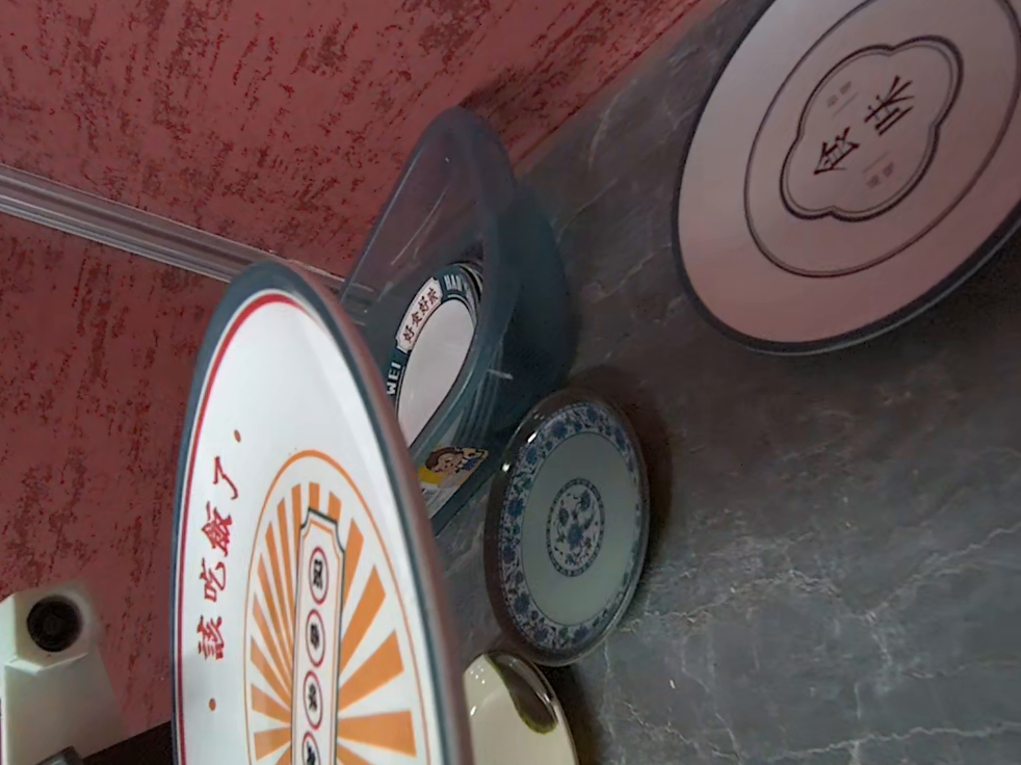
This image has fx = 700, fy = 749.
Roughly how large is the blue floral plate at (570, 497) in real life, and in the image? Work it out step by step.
Real span: about 14.9 cm
Edges: (567, 390), (567, 664)
Span in pixels = 664 - 390 = 274 px
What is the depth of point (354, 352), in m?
0.108
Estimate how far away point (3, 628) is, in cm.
28.5
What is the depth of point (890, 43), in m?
0.296
